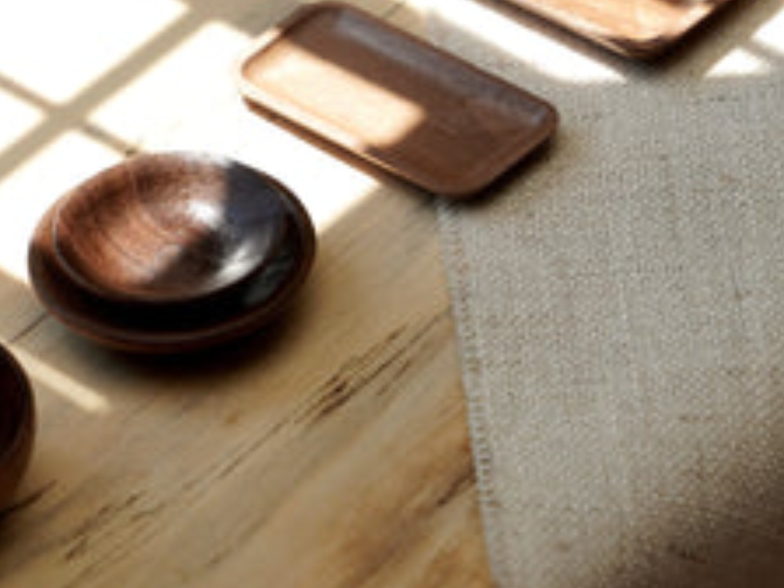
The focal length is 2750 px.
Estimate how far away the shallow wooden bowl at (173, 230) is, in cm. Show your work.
Opposite edges: (36, 238), (311, 222)
Actual size: about 17.8 cm
Apparent size = sqrt((311 - 36)^2 + (238 - 222)^2) = 275 px
Depth = focal length * actual size / apparent size = 2750 * 17.8 / 275 = 178.0 cm
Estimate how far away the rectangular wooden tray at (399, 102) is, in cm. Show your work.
Opposite edges: (263, 39), (524, 168)
Actual size: about 19.9 cm
Apparent size = sqrt((524 - 263)^2 + (168 - 39)^2) = 291 px
Depth = focal length * actual size / apparent size = 2750 * 19.9 / 291 = 188.1 cm
